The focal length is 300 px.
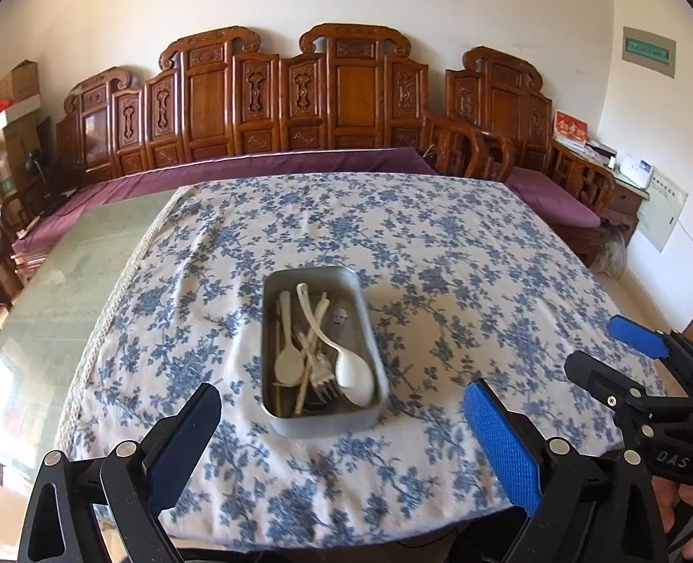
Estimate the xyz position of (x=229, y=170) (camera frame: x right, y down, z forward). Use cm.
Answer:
(-47.2, -45.8, 111.6)

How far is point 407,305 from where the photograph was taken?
0.434 m

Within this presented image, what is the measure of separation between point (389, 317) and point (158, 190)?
3.618 ft

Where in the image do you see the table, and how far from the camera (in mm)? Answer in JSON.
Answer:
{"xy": [442, 279], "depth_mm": 482}

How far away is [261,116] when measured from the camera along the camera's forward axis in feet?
4.039

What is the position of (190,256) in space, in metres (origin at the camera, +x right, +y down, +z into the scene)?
(-0.282, -0.049, 0.495)

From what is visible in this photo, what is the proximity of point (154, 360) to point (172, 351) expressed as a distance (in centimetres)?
3.0

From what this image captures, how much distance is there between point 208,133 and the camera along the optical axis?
122.9 centimetres

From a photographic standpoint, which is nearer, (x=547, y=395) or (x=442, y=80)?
(x=547, y=395)

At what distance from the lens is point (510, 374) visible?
13.58 inches

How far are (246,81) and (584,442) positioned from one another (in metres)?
1.638

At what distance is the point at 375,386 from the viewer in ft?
1.030

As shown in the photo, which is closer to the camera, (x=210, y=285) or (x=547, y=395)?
(x=547, y=395)

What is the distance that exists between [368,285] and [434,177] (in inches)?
20.71

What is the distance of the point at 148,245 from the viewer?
1.745ft

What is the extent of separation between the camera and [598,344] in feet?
1.245

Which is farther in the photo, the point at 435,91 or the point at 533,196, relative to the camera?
the point at 435,91

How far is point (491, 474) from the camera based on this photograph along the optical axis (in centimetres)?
24.7
